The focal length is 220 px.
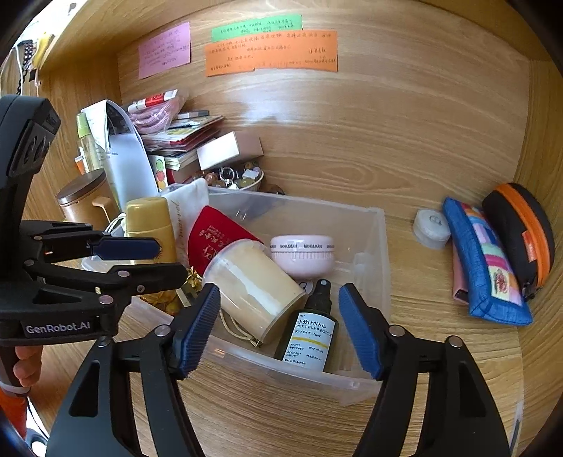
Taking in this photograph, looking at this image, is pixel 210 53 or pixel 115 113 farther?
pixel 210 53

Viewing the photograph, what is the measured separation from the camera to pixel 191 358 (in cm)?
6.6

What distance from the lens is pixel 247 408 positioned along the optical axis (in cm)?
12.6

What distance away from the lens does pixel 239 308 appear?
149mm

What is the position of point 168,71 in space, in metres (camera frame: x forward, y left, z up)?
(0.280, 0.204, 0.301)

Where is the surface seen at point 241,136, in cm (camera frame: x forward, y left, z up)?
(27.4, 5.0, 13.4)

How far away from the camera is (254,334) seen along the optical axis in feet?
0.486

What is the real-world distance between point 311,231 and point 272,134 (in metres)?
0.176

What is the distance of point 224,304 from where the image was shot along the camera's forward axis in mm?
157

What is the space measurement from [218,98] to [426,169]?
1.123ft

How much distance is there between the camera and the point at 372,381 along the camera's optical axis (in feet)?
0.262

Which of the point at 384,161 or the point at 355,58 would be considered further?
the point at 384,161

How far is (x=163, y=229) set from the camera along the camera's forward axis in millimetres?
173

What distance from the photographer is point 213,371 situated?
5.96 inches

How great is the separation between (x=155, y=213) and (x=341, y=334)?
0.195m

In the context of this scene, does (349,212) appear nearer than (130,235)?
No

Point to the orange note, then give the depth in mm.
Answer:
[271,52], 229 mm

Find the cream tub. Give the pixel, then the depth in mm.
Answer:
(255,286), 152 mm

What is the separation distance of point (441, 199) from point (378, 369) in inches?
12.58
